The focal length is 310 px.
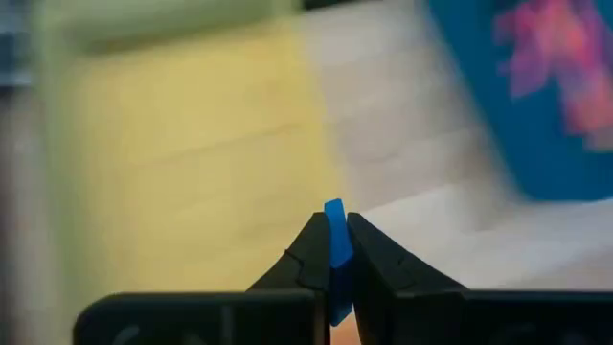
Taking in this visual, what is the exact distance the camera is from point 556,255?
277 mm

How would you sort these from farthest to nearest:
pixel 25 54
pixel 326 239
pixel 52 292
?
1. pixel 25 54
2. pixel 52 292
3. pixel 326 239

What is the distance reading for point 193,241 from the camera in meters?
0.25

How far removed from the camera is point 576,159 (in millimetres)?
300

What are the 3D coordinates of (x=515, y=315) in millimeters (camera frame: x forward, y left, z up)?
(36, -24, -16)

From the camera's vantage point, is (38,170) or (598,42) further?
(598,42)

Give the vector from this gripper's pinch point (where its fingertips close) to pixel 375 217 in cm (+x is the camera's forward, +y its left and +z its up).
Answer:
(16.1, -4.8, -1.7)

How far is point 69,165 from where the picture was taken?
9.78 inches

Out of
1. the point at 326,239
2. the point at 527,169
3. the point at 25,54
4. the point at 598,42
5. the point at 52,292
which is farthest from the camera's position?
the point at 598,42

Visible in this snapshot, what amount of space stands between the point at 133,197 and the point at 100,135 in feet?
0.21

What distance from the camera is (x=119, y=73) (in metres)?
0.28

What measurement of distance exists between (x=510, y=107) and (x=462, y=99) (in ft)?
0.16

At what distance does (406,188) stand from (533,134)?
14.6cm

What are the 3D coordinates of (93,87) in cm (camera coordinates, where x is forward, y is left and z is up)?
(27.2, 19.1, 7.8)

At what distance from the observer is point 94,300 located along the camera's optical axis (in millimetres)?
231

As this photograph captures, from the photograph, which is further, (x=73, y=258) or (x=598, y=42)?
(x=598, y=42)

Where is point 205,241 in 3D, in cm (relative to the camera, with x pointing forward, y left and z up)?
(25.1, 8.4, -5.3)

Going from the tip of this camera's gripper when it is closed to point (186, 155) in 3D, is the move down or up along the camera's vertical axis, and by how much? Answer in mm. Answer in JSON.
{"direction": "up", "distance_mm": 36}

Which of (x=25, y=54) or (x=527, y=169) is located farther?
(x=527, y=169)

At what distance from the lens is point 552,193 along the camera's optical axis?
0.950ft

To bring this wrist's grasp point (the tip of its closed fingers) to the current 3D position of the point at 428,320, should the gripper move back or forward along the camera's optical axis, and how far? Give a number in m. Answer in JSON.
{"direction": "back", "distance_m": 0.064}

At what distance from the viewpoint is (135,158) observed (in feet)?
0.86

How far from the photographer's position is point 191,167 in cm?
26.5

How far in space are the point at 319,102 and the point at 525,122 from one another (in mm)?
207

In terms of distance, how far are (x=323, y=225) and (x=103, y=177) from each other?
0.780 ft

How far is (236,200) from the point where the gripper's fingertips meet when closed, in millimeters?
168

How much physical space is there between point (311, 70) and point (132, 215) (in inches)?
8.07
